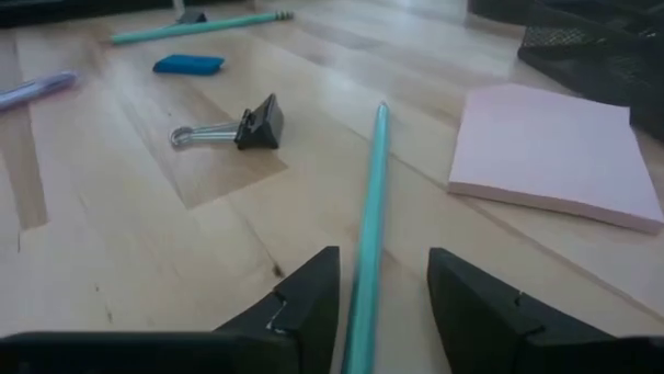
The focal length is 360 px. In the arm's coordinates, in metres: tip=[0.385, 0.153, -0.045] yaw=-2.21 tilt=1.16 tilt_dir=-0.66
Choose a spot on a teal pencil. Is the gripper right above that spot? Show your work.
Teal pencil: at (358, 358)
Spot straight below the gripper: (383, 273)
Error right in the image ≈ -0.008 m
Error up in the image ≈ -0.028 m
Image right, in the arm's axes = (cos(yaw), sin(yaw)) = (cos(-2.21), sin(-2.21)) = (-0.597, -0.803)
Image up, in the arm's axes = (-sin(yaw), cos(yaw)) = (0.803, -0.597)
Move = error right × image right + error up × image up = -0.008 × (-0.597, -0.803) + (-0.028) × (0.803, -0.597) = (-0.018, 0.023) m
Goal = tip + move = (0.385, 0.153) + (-0.018, 0.023) = (0.367, 0.176) m
Length of the move = √((-0.018)² + 0.023²) = 0.029 m
Lined up (within 0.02 m)? 0.029 ≥ 0.02, so no
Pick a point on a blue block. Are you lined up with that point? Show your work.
Blue block: at (179, 64)
Spot straight below the gripper: (383, 273)
Error right in the image ≈ -0.137 m
Error up in the image ≈ 0.189 m
Image right, in the arm's axes = (cos(yaw), sin(yaw)) = (cos(-2.21), sin(-2.21)) = (-0.597, -0.803)
Image up, in the arm's axes = (-sin(yaw), cos(yaw)) = (0.803, -0.597)
Move = error right × image right + error up × image up = -0.137 × (-0.597, -0.803) + 0.189 × (0.803, -0.597) = (0.234, -0.003) m
Goal = tip + move = (0.385, 0.153) + (0.234, -0.003) = (0.619, 0.150) m
Length of the move = √(0.234² + (-0.003)²) = 0.234 m
Lined up (within 0.02 m)? 0.234 ≥ 0.02, so no
